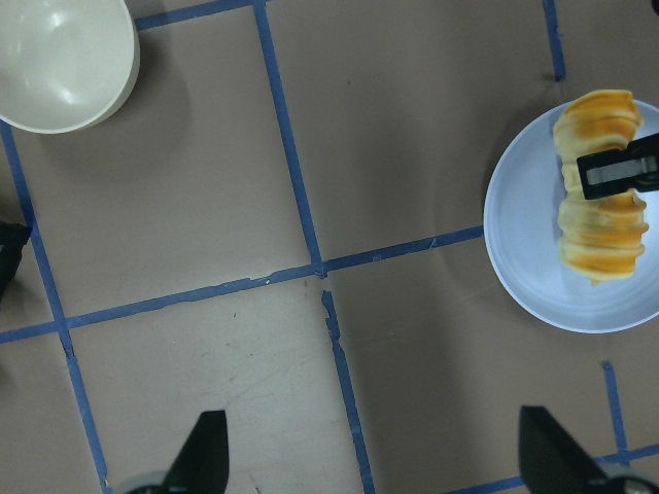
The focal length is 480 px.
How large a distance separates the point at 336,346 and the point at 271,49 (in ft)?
0.911

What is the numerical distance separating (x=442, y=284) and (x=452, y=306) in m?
0.023

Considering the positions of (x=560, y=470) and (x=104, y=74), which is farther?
(x=104, y=74)

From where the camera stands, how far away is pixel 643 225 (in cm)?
38.4

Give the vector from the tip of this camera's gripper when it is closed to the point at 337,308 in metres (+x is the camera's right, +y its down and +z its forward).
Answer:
(-0.009, 0.000, 0.286)

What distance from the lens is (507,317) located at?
1.470ft

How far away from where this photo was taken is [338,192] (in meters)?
0.437

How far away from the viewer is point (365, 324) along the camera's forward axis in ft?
1.469

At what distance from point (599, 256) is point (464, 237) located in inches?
4.37

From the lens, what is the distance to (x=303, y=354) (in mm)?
450

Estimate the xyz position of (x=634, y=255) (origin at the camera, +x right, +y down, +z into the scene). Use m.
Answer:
(0.244, 0.008, 0.386)

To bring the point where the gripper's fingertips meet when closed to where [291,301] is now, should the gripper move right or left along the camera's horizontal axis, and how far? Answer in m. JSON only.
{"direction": "left", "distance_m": 0.051}

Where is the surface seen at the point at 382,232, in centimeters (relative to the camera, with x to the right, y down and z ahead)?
(4.5, -1.3, 44.0)

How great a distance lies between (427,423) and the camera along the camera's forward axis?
456mm

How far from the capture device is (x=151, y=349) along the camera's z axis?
0.450m

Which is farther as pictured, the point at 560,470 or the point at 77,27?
the point at 77,27

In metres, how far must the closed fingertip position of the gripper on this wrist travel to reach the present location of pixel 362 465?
0.337

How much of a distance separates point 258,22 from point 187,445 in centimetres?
39.2

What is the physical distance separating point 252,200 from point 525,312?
0.276 meters

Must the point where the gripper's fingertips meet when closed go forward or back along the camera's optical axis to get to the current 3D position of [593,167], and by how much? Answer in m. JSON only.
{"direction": "forward", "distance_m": 0.182}

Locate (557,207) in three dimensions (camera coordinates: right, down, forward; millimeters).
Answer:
(201, -35, 429)

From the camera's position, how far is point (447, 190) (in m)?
0.437

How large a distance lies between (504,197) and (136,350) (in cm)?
36.9

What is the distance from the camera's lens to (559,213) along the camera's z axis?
1.388ft

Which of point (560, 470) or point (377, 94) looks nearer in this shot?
point (560, 470)
